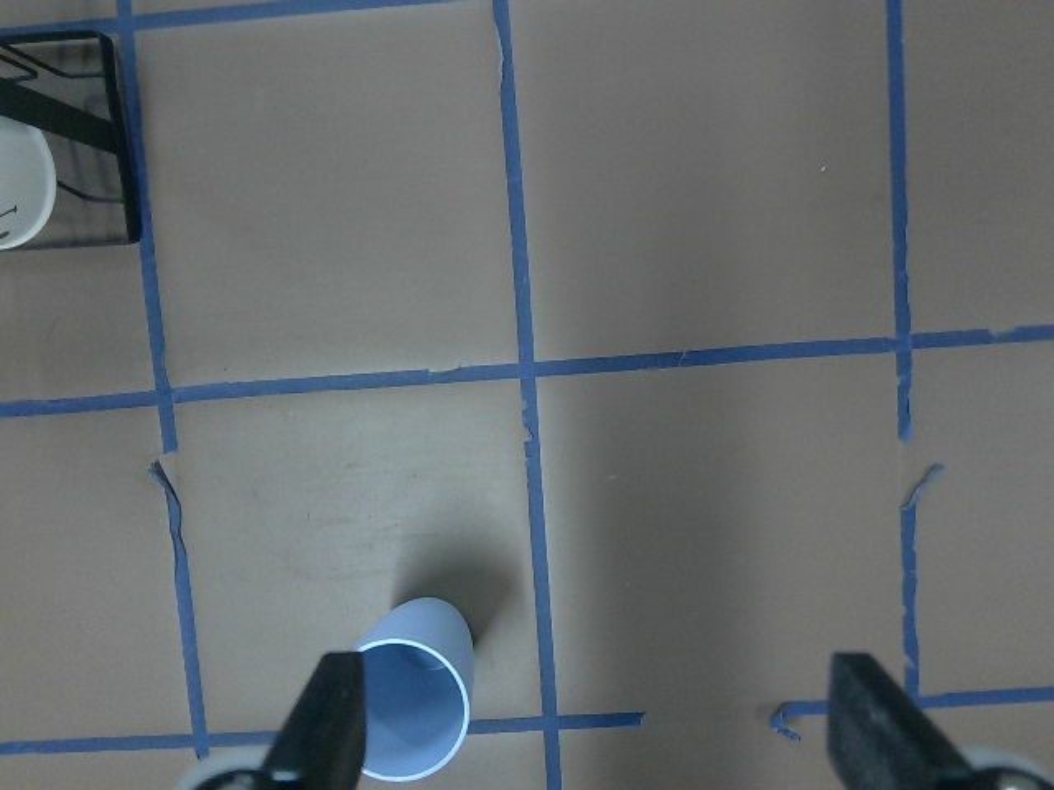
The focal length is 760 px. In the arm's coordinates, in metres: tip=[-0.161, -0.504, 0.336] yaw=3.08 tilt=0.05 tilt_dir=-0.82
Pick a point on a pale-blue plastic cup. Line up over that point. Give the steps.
Pale-blue plastic cup: at (437, 682)
Where the gripper would land: (568, 448)
Error right in the image ≈ -0.089 m
Error up in the image ≈ -0.156 m
Image right, in the arm's axes = (cos(yaw), sin(yaw)) = (cos(3.08), sin(3.08)) = (-0.998, 0.062)
Image up, in the arm's axes = (-sin(yaw), cos(yaw)) = (-0.062, -0.998)
Move = error right · image right + error up · image up = -0.089 · (-0.998, 0.062) + (-0.156) · (-0.062, -0.998) = (0.098, 0.150) m
Target = tip + move = (-0.161, -0.504) + (0.098, 0.150) = (-0.063, -0.354) m
Distance to move = √(0.098² + 0.150²) = 0.179 m
Already lined up (within 0.02 m)? 0.179 ≥ 0.02, so no
